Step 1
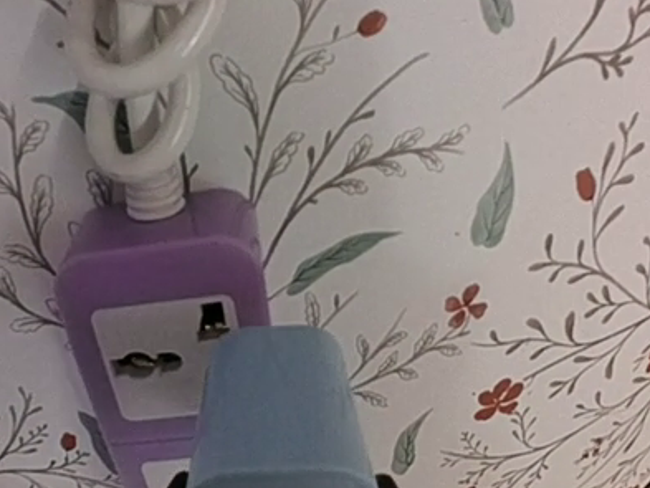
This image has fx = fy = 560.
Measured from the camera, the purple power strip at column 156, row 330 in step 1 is 12.5 cm away.
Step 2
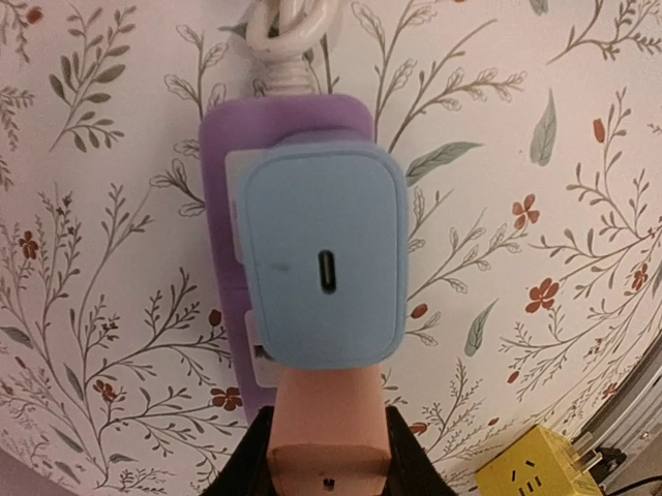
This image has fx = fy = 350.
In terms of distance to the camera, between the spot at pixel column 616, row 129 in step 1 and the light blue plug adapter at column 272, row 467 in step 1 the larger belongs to the spot at pixel column 616, row 129 in step 1.
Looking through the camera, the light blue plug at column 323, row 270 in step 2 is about 5.8 cm away.
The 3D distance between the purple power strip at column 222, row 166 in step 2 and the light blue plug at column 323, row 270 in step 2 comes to 4.7 cm.
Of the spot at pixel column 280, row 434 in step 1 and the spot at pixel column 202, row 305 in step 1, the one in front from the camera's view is the spot at pixel column 280, row 434 in step 1.
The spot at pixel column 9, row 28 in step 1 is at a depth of 11.8 cm.
